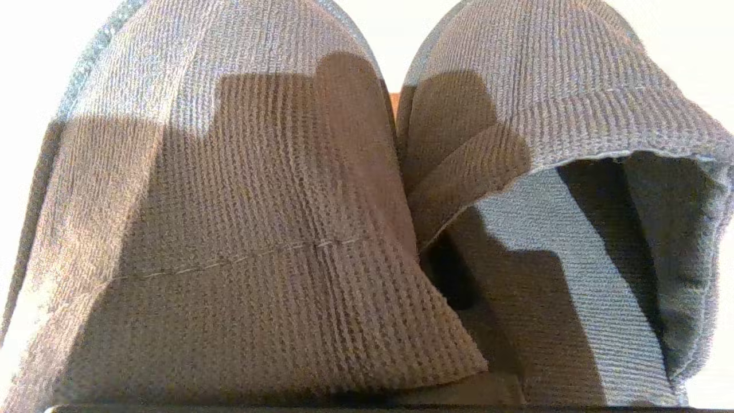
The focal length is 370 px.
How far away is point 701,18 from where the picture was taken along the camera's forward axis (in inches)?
7.97

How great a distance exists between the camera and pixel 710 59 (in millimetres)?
205

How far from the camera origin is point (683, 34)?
0.202 meters

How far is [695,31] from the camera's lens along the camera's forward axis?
20.3 centimetres
